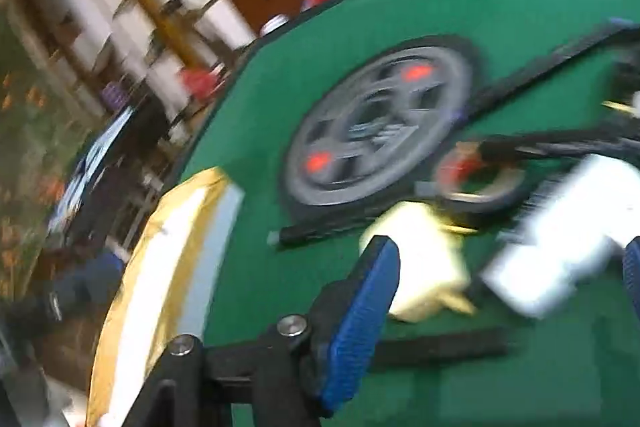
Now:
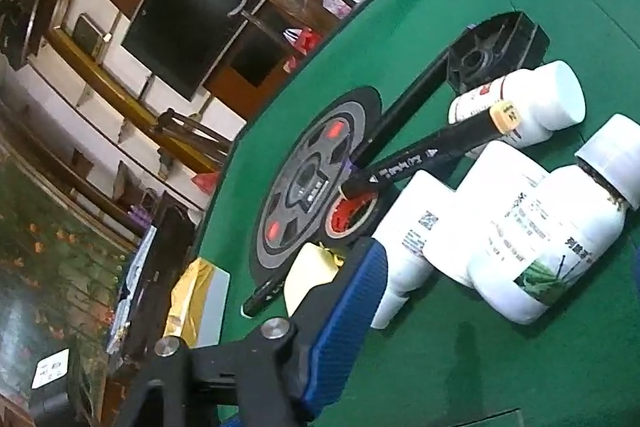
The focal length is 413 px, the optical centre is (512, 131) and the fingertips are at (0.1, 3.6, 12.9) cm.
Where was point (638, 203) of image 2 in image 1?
out of view
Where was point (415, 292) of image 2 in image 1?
[586, 284]
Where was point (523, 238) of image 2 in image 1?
out of view
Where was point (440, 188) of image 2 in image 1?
[637, 179]
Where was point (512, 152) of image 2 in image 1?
out of view
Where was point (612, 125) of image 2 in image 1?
out of view
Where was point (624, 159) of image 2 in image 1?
out of view
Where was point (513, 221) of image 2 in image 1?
out of view
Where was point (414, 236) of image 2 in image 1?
[602, 223]
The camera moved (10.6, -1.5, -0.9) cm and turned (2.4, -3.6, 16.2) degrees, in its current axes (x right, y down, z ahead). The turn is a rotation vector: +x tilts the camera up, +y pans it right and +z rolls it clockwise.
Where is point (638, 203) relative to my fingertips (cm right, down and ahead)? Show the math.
Match in image 1: out of view, so can't triangulate
Depth by eye ≈ 13.4 cm
Right of the camera ≈ 4.3 cm
Down from the camera ≈ 2.5 cm
Offset = (right, down, depth) - fingertips = (4.3, 2.5, 13.4) - (0.1, 3.6, 12.9) = (4.2, -1.1, 0.5) cm
Between the fingers? maybe
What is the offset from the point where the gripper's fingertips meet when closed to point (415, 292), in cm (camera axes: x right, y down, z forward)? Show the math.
Match in image 1: (586, 284)
Lens distortion: large, but it mostly cancels out here
With the camera's turn undone = (586, 284) rotated by (-2.4, 3.6, -16.2) degrees = (658, 275)
Disparity in x = 658 - 415 = 243 px
Pixels from centre = 658 - 512 = 146 px
Depth = (focal length · move right - pixels from centre · move ahead) / disparity = (413 · 10.6 - 146 · (-0.9)) / 243 = (4377.8 - (-131.4)) / 243 = 4509.2 / 243 = 18.6 cm
Right of the camera ≈ -4.7 cm
Down from the camera ≈ 7.9 cm
Offset = (right, down, depth) - fingertips = (-4.7, 7.9, 18.6) - (0.1, 3.6, 12.9) = (-4.8, 4.3, 5.7) cm
Between the fingers? no
